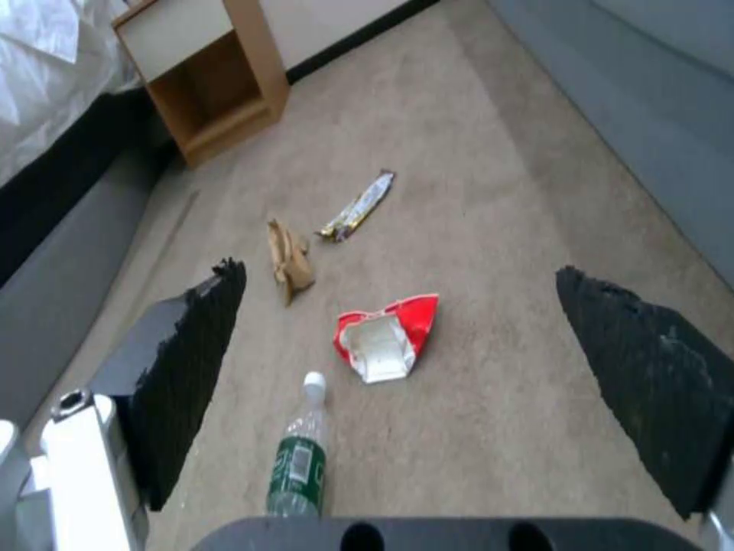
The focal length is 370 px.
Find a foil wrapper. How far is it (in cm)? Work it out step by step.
Position in the image: (358, 207)
Edge pixels: (327, 240), (394, 177)
Apparent span = sqrt((394 - 327)^2 + (240 - 177)^2) = 92 px
Actual span: about 18.4 cm
Distance from the camera = focal length * actual span / apparent span = 370 * 18.4 / 92 = 74.0 cm
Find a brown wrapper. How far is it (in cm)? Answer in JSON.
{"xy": [290, 255], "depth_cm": 73.8}
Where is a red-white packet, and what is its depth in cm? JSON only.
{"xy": [386, 340], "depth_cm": 50.9}
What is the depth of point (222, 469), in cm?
54.2
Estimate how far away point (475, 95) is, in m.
0.91
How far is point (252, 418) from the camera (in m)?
0.58
